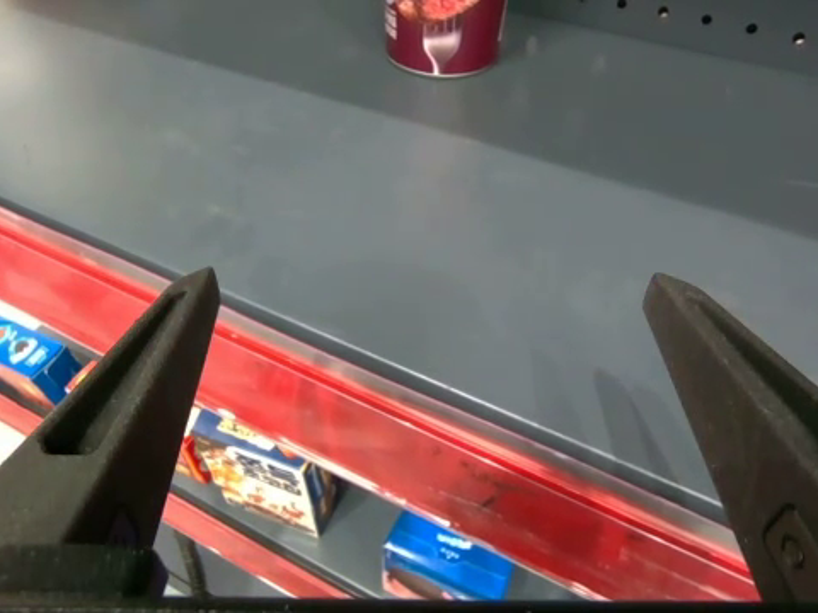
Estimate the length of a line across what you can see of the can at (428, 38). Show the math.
True size ≈ 6.2 cm
Edge pixels: (387, 38), (500, 38)
Size in the image = 500 − 387 = 113 px
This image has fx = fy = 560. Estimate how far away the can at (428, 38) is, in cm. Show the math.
Depth = focal length × true size ÷ size in the image = 560 × 6.2 ÷ 113 = 30.7 cm
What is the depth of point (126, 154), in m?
0.250
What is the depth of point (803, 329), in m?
0.192
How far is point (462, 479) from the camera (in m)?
0.176
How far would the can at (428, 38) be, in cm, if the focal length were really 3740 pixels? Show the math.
Depth = focal length × true size ÷ size in the image = 3740 × 6.2 ÷ 113 = 205.2 cm
